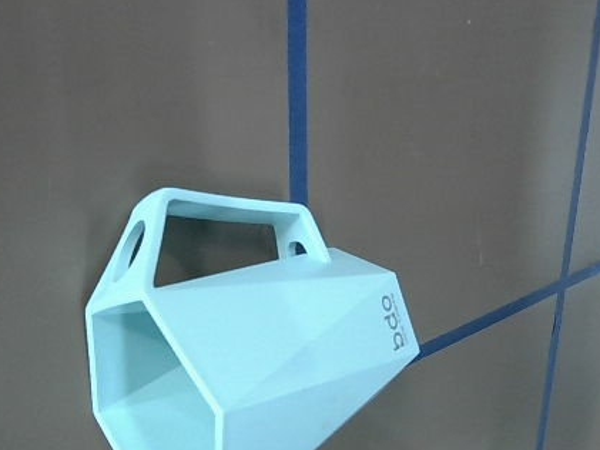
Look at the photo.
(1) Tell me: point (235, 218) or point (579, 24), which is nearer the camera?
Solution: point (235, 218)
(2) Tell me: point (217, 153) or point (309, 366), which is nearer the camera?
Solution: point (309, 366)
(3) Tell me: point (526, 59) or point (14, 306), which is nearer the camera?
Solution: point (14, 306)
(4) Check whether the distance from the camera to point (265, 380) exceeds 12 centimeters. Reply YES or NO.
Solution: YES
